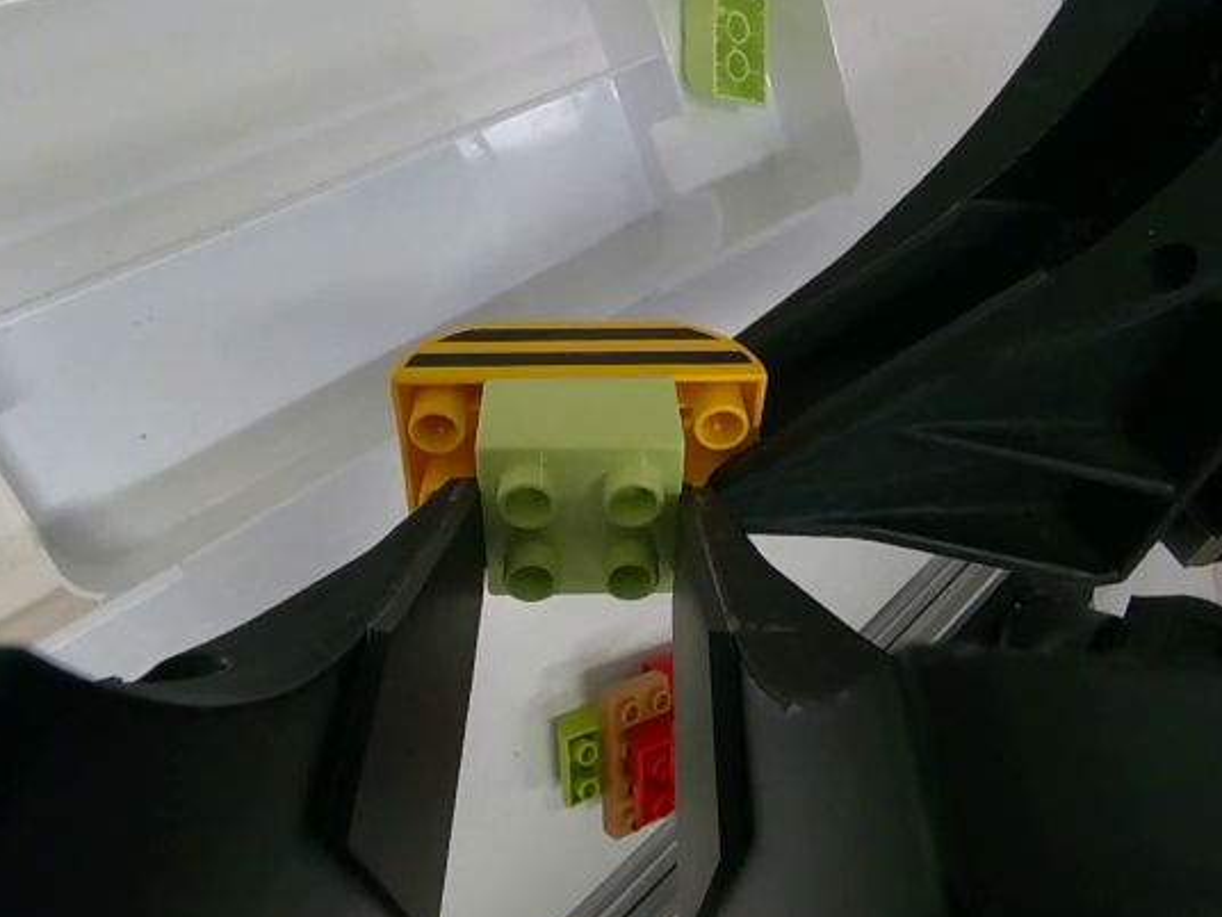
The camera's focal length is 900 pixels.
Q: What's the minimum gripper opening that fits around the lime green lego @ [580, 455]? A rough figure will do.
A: 3 centimeters.
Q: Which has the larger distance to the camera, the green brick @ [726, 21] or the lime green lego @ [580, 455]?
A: The green brick.
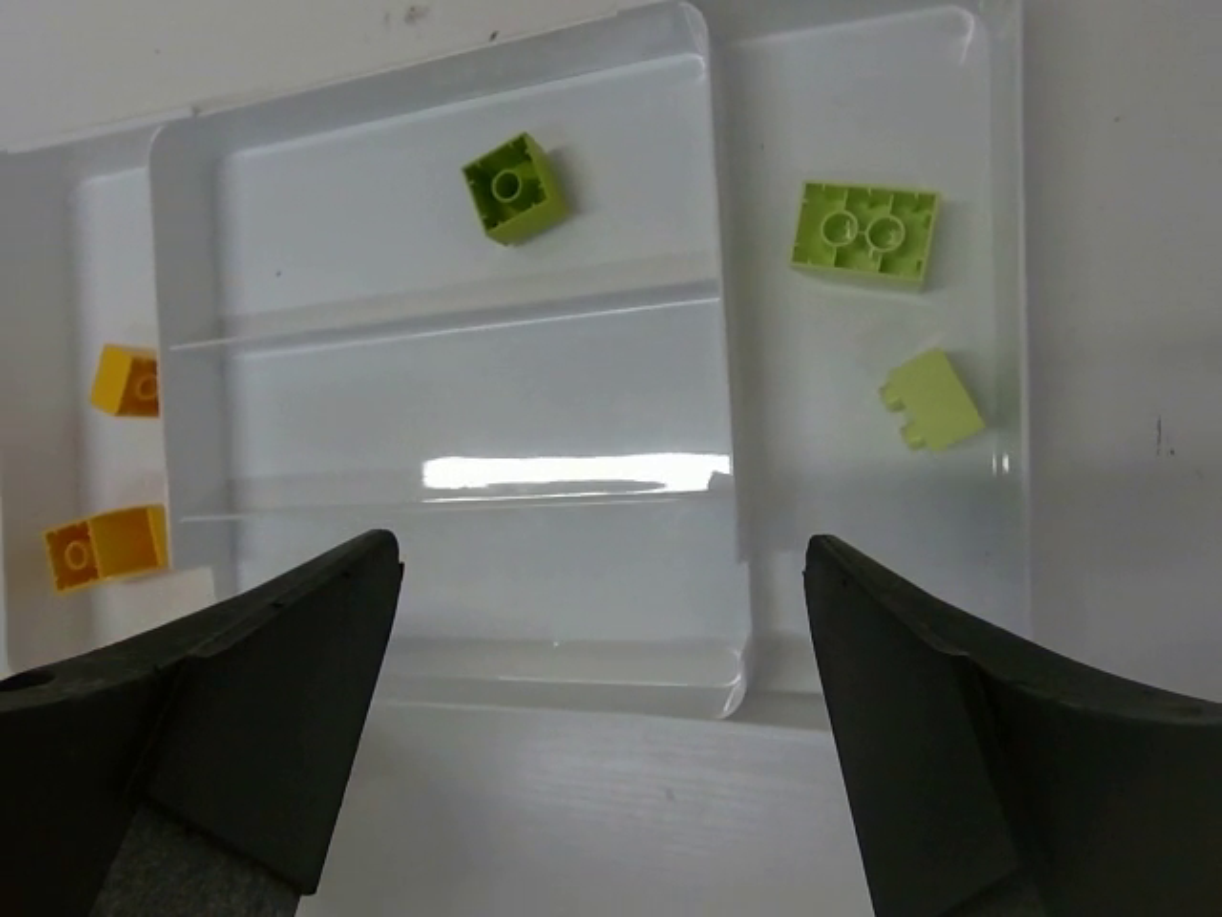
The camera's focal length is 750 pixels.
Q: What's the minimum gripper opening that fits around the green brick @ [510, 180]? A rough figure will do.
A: 3 centimeters.
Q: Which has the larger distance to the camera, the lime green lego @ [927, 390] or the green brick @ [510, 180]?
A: The green brick.
